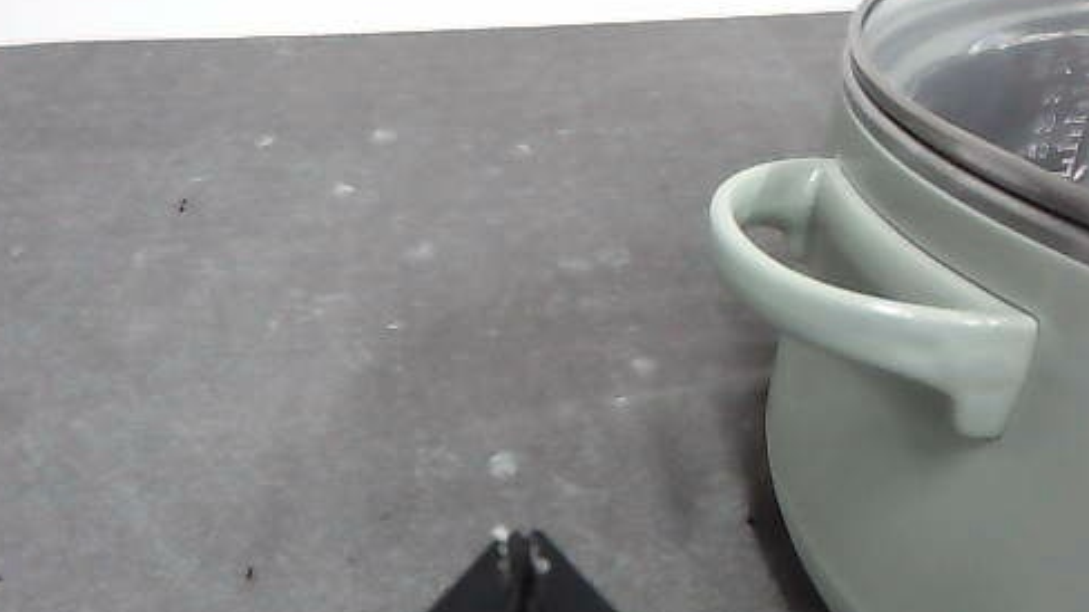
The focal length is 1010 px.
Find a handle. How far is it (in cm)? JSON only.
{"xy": [967, 347], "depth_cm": 16.7}
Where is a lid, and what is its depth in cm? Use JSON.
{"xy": [1052, 63], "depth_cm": 28.8}
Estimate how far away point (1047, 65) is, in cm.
28.7
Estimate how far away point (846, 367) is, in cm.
21.2
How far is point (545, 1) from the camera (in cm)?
71.4
